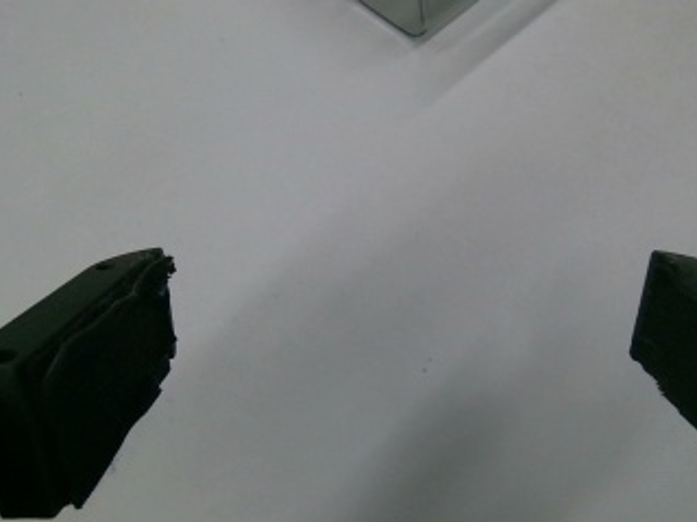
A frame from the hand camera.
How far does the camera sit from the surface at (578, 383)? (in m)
roughly 0.141 meters
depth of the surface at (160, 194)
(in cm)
roughly 20.5 centimeters
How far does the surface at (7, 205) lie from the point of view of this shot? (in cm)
roughly 22.1 centimeters
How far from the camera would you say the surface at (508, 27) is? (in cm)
roughly 19.9 centimeters
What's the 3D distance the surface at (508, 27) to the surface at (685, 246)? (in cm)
roughly 11.6 centimeters
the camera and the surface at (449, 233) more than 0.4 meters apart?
no
